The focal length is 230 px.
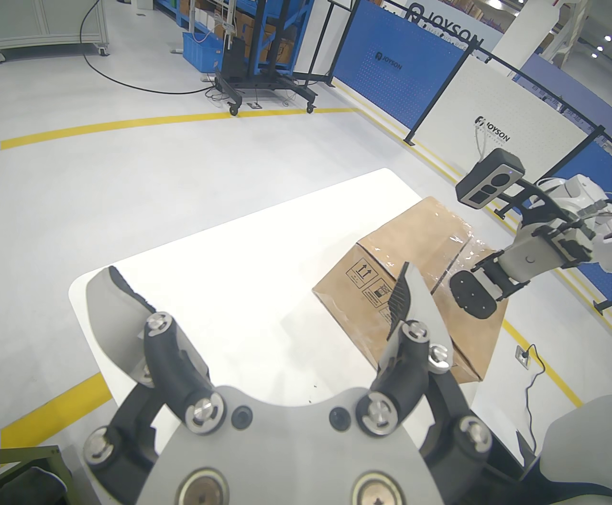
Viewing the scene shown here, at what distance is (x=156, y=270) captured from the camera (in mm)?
372

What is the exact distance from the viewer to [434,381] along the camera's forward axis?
0.08 m

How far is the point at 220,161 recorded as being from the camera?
152.5 centimetres

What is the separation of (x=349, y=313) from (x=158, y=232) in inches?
41.01

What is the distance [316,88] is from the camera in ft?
9.86

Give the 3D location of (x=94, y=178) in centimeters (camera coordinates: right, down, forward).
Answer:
(-104.2, -41.6, 114.8)

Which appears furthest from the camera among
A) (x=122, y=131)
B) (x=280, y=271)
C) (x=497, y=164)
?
(x=122, y=131)

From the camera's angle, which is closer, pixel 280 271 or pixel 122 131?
pixel 280 271

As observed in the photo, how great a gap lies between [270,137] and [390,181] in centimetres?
141.6

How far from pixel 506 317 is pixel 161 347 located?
2.23 m

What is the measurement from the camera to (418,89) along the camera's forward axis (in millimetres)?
2587

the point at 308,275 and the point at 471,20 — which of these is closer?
the point at 308,275

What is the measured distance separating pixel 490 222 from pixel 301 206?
9.101 feet

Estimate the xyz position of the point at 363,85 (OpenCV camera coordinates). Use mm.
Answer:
(974, -2338, 3014)

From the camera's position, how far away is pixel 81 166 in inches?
45.61

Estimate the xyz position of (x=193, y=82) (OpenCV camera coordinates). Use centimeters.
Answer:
(-92.0, -163.4, 205.5)

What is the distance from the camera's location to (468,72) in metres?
2.17

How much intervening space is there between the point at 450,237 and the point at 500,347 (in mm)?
1536

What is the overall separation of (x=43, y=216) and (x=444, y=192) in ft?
10.30

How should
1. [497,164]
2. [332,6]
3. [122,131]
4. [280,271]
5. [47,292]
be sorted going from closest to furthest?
1. [497,164]
2. [280,271]
3. [47,292]
4. [122,131]
5. [332,6]

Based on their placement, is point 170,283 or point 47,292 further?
point 47,292

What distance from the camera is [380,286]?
12.93 inches

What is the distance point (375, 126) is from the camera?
9.376 feet
